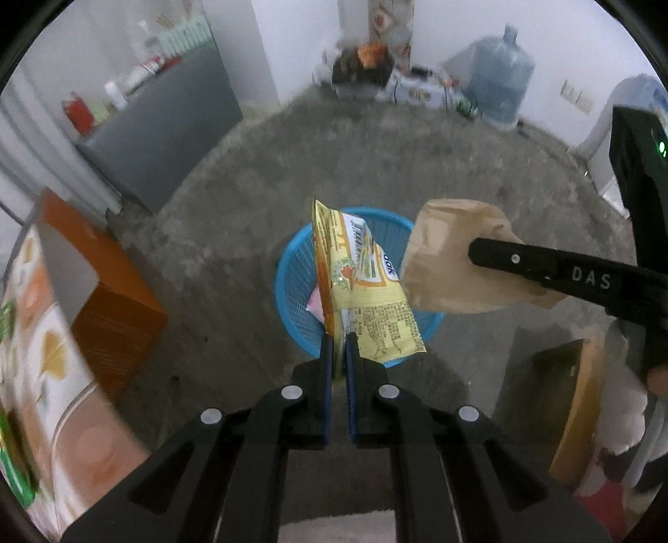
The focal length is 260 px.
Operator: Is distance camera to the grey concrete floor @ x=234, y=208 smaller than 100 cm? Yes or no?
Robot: Yes
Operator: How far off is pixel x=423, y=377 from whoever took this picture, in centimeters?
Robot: 51.8
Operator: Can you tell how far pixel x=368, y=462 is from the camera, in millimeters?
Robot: 462
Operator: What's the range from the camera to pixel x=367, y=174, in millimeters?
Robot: 719
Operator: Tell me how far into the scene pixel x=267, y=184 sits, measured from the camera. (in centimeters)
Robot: 73.5
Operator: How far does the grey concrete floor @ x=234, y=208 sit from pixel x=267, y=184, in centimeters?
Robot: 12.6
